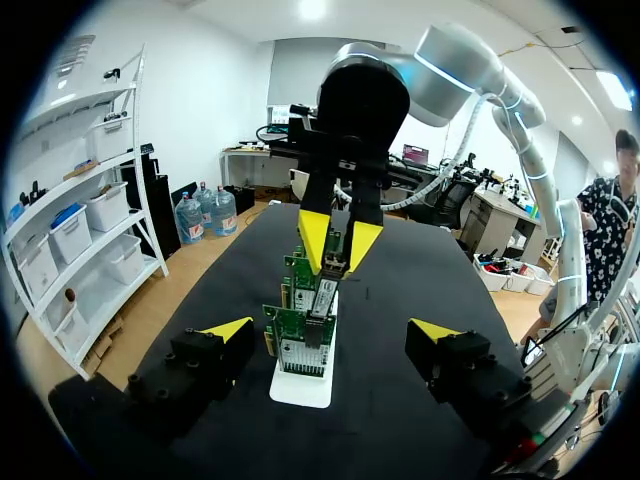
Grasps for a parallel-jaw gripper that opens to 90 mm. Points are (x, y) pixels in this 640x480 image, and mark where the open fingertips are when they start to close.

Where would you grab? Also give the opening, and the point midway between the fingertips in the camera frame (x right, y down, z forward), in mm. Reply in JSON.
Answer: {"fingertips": [[307, 307], [310, 283]], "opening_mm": 27, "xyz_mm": [-16, 39, 160]}

